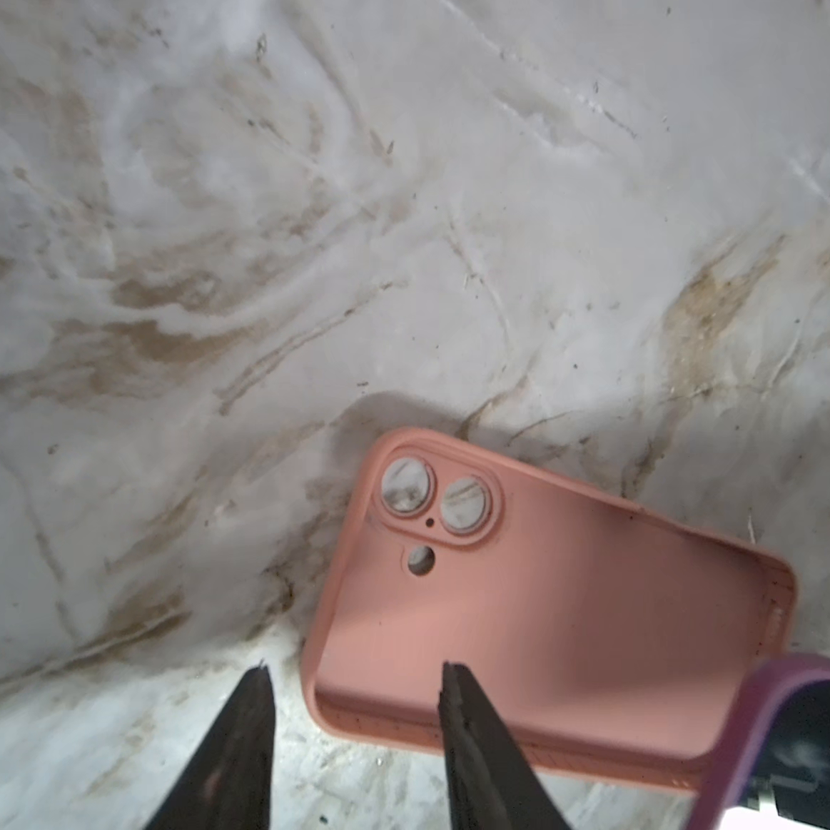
Q1. Is the salmon-pink phone case at <610, 617> farther from or closer to the camera than the pink phone case at <796, 671>? State which.
A1. farther

Q2. Is the hand placed to the left of the salmon-pink phone case at <610, 617>? Yes or no?
A2. yes

Q3. Without moving the pink phone case at <796, 671>, would the gripper need to be moved left to get in line with it? Yes or no?
A3. no

